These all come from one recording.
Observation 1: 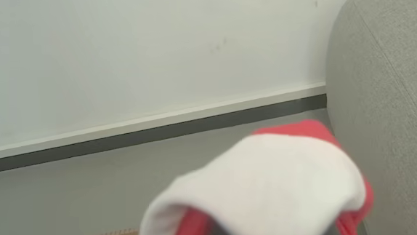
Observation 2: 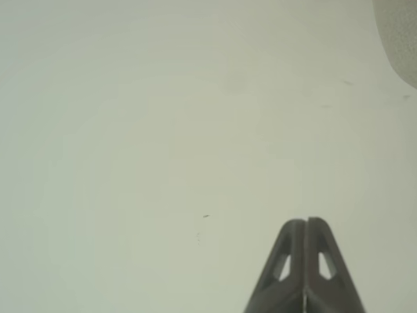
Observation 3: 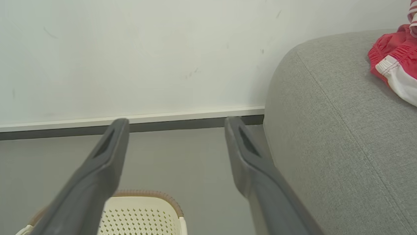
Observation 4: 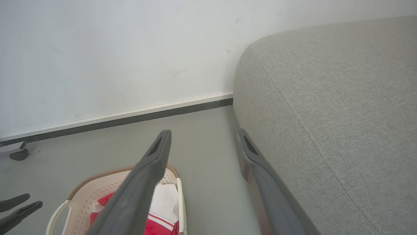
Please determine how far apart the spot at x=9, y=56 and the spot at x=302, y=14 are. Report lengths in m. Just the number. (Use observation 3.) 0.809
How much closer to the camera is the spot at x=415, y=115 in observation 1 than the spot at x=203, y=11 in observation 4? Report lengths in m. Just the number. 0.172
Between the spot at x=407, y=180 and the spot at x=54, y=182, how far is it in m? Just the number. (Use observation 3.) 0.799
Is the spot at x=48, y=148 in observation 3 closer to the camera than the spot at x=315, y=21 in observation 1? no
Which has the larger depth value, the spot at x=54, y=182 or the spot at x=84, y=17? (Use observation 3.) spot at x=54, y=182
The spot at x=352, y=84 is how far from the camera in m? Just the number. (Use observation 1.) 0.435
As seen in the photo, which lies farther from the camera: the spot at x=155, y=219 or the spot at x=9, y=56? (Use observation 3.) spot at x=9, y=56
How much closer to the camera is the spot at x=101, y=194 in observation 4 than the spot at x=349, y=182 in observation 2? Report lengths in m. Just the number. 0.143
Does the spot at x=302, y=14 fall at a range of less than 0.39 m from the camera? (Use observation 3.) no
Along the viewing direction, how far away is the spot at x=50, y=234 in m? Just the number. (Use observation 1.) 0.767
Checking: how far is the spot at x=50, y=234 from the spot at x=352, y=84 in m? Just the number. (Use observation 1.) 0.654
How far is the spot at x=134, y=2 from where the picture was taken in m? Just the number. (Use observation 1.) 0.671
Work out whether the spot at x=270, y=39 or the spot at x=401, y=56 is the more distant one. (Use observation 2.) spot at x=270, y=39
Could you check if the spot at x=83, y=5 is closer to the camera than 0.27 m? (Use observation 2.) no
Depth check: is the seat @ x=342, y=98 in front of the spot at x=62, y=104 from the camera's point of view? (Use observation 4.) yes
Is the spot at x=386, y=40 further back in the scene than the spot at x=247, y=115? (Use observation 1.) no
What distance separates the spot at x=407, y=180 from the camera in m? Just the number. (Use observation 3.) 0.257
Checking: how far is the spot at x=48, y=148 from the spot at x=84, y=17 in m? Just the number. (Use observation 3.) 0.478
